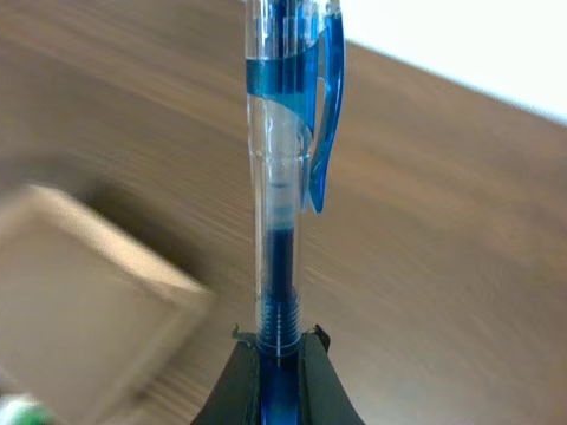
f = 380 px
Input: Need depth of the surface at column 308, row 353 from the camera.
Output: 7.9 cm
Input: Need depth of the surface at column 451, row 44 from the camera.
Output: 35.3 cm
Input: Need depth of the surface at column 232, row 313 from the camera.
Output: 38.0 cm
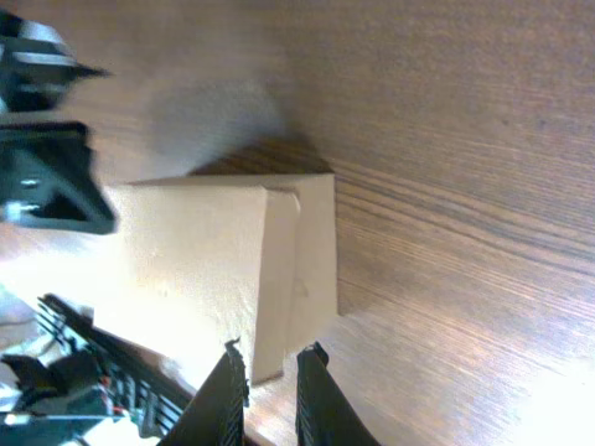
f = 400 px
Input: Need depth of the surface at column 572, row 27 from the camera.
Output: 25.2 cm
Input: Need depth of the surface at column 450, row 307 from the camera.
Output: 32.2 cm
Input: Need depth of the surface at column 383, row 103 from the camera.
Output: 32.0 cm
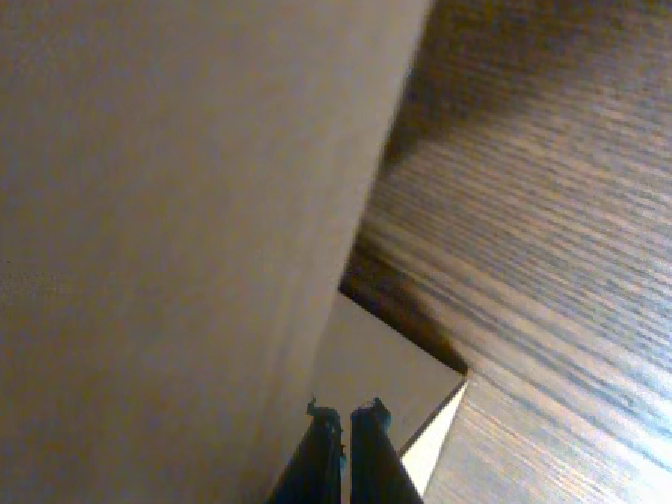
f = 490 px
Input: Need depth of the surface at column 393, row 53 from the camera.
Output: 11.2 cm
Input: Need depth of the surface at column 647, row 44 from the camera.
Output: 7.9 cm
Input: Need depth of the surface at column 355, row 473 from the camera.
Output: 6.8 cm
